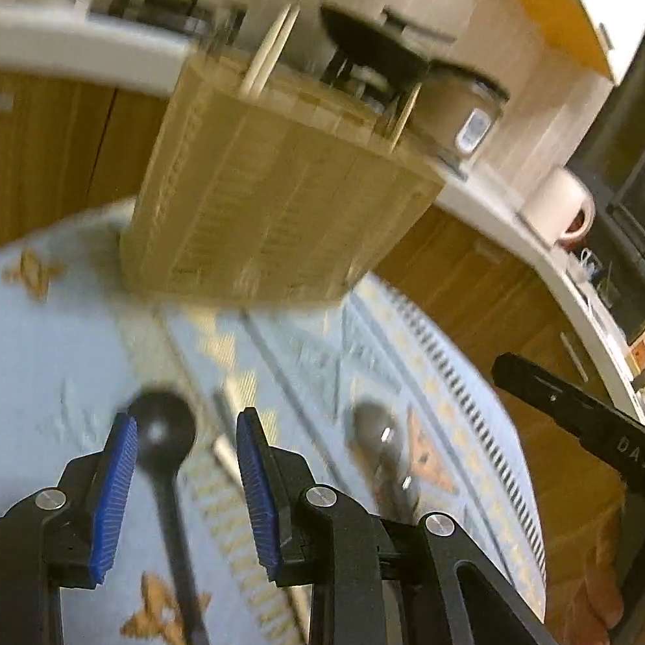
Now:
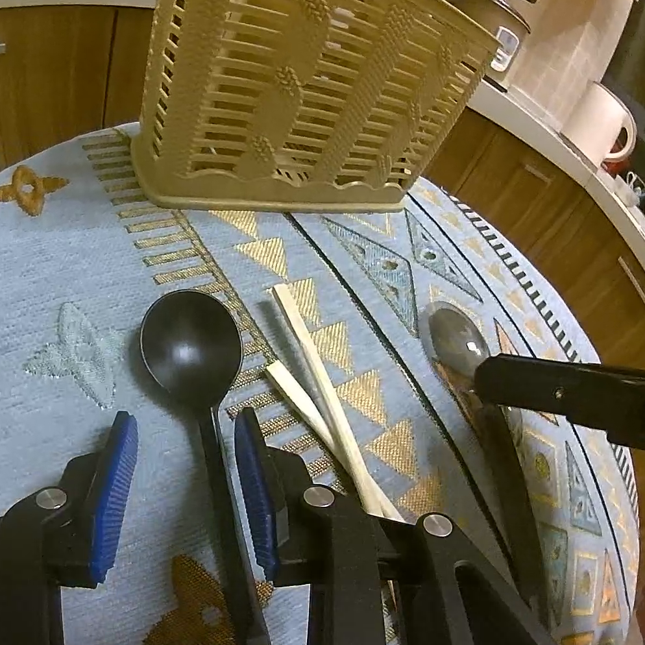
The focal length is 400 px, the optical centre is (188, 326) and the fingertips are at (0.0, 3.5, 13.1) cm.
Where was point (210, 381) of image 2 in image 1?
[173, 453]
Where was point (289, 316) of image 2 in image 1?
[234, 407]
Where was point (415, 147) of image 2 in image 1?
[360, 259]
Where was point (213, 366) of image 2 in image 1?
[175, 443]
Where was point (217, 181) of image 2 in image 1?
[191, 283]
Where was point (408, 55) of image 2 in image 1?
[364, 195]
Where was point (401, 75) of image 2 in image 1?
[355, 210]
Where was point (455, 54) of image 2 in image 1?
[406, 189]
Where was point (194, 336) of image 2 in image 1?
[163, 419]
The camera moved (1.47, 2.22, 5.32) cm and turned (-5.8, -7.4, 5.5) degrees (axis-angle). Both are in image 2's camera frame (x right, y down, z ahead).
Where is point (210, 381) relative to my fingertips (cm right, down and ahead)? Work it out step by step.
In image 1: (173, 453)
Lens distortion: too large to triangulate
Depth ≈ 14.0 cm
Right of the camera = (x - centre x) * depth / focal length = (210 - 188) * 14.0 / 400 = 0.8 cm
Down from the camera = (y - centre y) * depth / focal length = (381 - 326) * 14.0 / 400 = 1.9 cm
From the fingertips = (right, down, depth) - fingertips = (0.8, 1.9, 14.0) - (0.0, 3.5, 13.1) = (0.8, -1.6, 0.9) cm
If I closed now, would that point be between the fingertips? maybe
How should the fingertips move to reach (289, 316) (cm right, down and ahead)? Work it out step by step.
In image 1: (234, 407)
Lens distortion: small
Without the rotation = (234, 407) rotated by (5.8, 7.4, -5.5) degrees = (292, 360)
Shift in y = 360 - 316 = 44 px
Pixels from centre = 360 - 326 = 34 px
Depth = (focal length * move down - pixels from centre * move ahead) / shift = (400 * 2.22 - 34 * 5.32) / 44 = (888 - 180.88) / 44 = 707.12 / 44 = 16.1 cm
Right of the camera = (x - centre x) * depth / focal length = (289 - 188) * 16.1 / 400 = 4.1 cm
Down from the camera = (y - centre y) * depth / focal length = (316 - 326) * 16.1 / 400 = -0.4 cm
From the fingertips = (right, down, depth) - fingertips = (4.1, -0.4, 16.1) - (0.0, 3.5, 13.1) = (4.1, -3.9, 3.0) cm
If I closed now, would that point be between the fingertips? no
